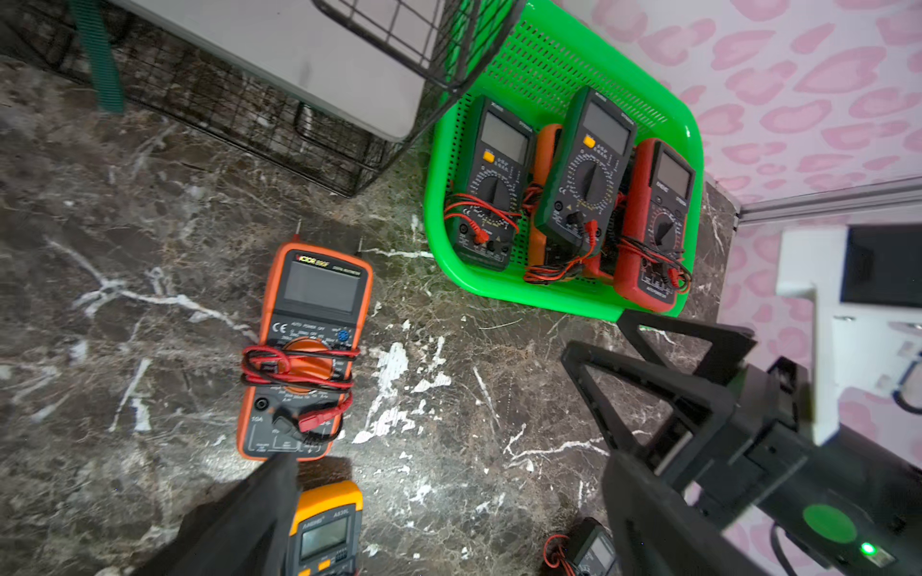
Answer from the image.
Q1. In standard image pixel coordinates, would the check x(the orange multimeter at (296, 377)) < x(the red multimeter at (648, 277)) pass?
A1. yes

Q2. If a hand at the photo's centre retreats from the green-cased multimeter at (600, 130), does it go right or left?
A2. left

